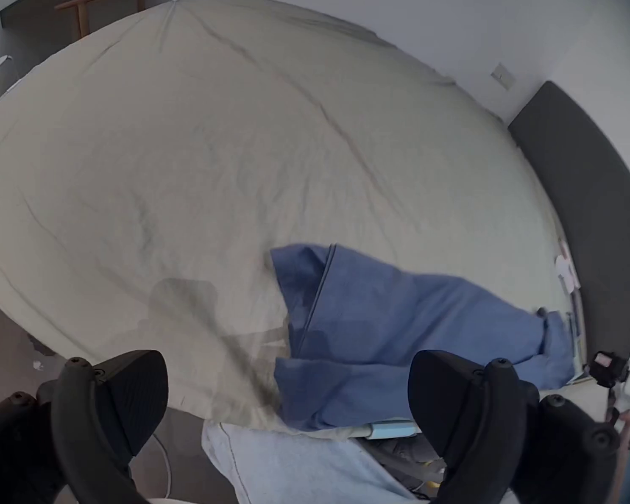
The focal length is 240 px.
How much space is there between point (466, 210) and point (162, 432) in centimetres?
53.5

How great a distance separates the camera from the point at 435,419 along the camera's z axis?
2.60 inches

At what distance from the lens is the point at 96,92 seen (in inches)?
8.66

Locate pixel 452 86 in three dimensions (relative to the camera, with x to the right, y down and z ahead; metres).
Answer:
(0.776, -0.861, 0.965)

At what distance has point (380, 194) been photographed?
31.7 cm

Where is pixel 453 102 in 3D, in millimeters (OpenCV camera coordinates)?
(584, -583, 757)

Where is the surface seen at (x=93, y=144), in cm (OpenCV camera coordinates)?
(-27.4, -13.4, 19.4)

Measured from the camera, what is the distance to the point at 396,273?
10.20 inches

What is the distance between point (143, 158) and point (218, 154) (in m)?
0.090

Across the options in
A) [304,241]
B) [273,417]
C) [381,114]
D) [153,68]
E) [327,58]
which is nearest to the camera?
[273,417]

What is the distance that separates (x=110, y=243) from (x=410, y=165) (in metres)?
0.439

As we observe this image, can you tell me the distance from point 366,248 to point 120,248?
0.834 feet

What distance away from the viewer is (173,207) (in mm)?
207

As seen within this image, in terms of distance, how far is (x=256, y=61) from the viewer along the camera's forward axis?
1.245ft

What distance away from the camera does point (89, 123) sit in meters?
0.200

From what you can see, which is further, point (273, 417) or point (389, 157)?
point (389, 157)

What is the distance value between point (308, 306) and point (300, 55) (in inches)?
22.61

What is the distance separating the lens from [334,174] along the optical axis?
0.301 metres

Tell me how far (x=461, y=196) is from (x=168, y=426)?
54.3cm

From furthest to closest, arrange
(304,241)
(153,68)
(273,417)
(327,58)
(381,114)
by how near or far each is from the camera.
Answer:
1. (327,58)
2. (381,114)
3. (153,68)
4. (304,241)
5. (273,417)

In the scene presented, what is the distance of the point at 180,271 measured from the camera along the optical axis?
0.616 ft

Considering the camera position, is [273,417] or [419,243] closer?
[273,417]

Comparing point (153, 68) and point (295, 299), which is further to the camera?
point (153, 68)
